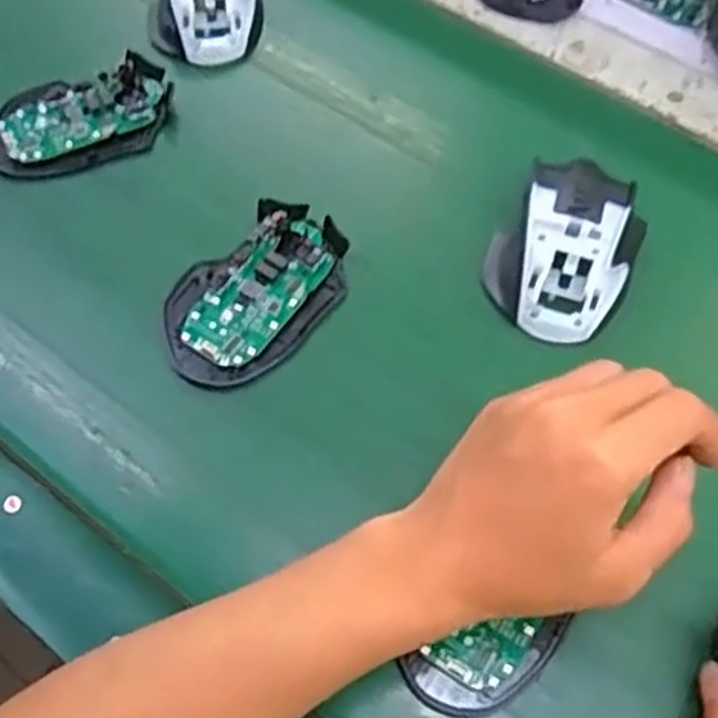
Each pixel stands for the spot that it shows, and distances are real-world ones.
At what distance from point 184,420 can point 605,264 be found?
0.760 ft

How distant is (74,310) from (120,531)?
0.413ft

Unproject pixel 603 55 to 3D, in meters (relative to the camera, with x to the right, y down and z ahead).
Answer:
(0.158, -0.198, 0.575)

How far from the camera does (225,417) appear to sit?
0.43 metres

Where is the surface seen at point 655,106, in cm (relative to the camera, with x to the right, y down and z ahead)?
(18.4, -15.8, 55.3)

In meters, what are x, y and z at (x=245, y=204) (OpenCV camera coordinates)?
(-0.066, -0.088, 0.490)

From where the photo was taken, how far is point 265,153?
0.51m

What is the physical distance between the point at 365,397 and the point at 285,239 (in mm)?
98

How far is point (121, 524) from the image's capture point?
0.41 meters

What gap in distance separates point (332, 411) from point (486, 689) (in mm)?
151

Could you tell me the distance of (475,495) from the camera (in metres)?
0.32

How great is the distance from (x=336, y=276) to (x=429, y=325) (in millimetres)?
57

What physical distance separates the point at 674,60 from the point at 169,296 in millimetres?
363

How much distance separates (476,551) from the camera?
1.038 ft

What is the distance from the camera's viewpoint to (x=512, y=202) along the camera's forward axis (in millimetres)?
498

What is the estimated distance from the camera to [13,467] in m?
0.42

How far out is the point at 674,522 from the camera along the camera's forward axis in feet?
1.09

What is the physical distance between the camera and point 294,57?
57.1 centimetres
